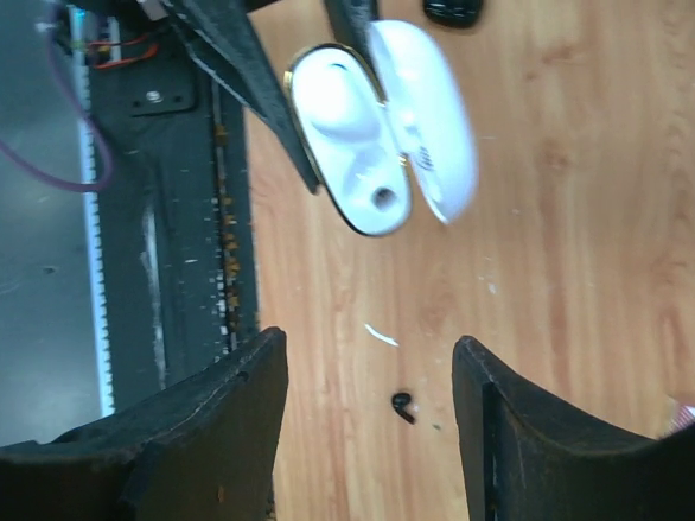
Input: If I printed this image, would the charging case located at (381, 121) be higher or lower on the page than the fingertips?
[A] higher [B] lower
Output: [A] higher
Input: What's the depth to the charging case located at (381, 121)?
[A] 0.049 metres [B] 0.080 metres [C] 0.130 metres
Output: [C] 0.130 metres
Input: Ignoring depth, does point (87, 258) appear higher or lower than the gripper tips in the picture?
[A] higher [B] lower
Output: [A] higher
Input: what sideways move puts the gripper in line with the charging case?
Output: right: 0.004 metres
